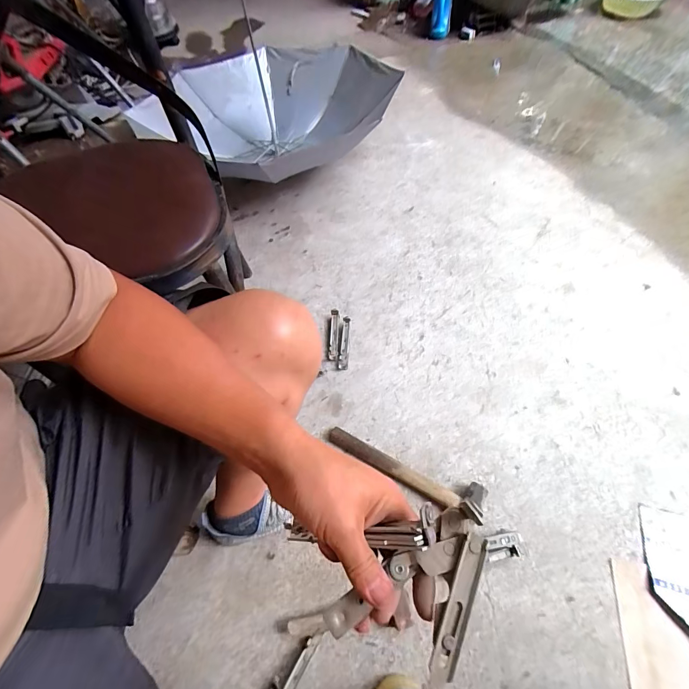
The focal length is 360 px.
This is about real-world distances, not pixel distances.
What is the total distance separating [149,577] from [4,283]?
0.364m

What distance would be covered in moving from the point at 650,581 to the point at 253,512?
74.5cm

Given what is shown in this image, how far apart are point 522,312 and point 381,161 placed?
770 millimetres

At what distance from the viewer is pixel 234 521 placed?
24.24 inches

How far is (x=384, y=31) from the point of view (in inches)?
74.53

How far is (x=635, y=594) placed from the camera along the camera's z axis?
2.167ft

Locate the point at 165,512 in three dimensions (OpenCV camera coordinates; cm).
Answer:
(-19.8, 18.6, 39.7)

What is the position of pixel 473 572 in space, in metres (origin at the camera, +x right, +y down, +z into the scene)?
(0.099, 0.174, 0.274)

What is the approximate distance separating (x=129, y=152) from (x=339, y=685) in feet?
3.147

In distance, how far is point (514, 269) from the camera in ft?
3.507

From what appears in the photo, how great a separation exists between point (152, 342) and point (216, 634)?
62.2 centimetres

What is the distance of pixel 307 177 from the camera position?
1276mm

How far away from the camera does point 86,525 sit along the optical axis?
1.154 feet

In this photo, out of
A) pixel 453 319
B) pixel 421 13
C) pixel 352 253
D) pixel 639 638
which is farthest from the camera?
pixel 421 13

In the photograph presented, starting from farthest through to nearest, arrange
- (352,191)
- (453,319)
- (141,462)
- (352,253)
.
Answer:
(352,191), (352,253), (453,319), (141,462)

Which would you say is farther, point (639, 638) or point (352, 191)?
point (352, 191)

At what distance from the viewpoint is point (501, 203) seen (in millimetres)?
1225

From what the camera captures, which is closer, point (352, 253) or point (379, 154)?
point (352, 253)

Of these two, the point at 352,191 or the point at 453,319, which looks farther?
the point at 352,191

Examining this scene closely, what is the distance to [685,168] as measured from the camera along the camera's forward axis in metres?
1.311

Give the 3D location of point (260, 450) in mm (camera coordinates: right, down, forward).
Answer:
(-71, 90, 303)

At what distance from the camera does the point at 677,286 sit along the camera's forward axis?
41.31 inches

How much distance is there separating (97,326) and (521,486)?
2.656 ft
